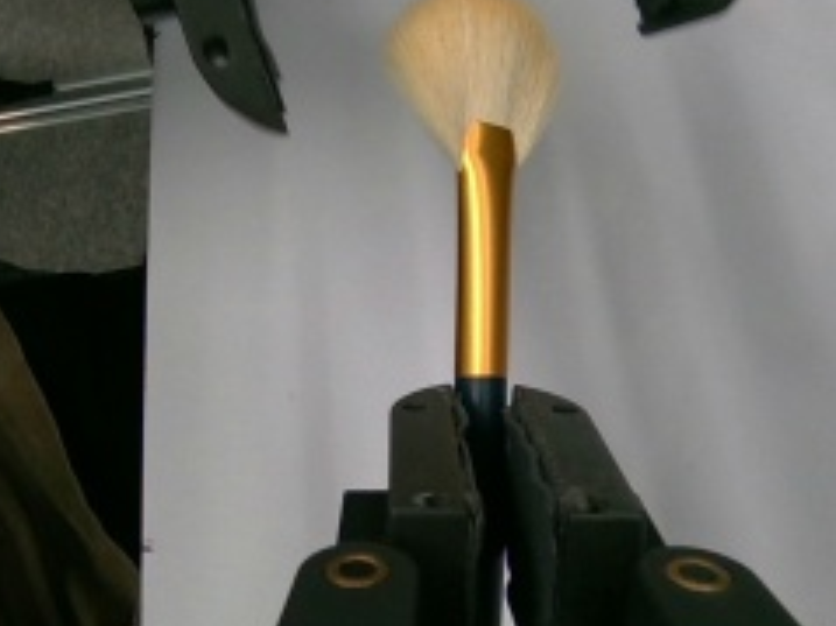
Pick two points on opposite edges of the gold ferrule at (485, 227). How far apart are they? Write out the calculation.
True span ≈ 2.9 cm
Opposite edges: (483, 376), (488, 124)
Span in pixels = √((488 - 483)² + (376 - 124)²) = 252 px
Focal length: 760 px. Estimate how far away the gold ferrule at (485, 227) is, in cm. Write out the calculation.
Depth = focal length × true span / span in pixels = 760 × 2.9 / 252 = 8.7 cm
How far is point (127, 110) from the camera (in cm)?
114.3
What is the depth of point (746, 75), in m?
0.250
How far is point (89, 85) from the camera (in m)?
1.178
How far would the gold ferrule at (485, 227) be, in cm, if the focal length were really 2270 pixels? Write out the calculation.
Depth = focal length × true span / span in pixels = 2270 × 2.9 / 252 = 26.1 cm
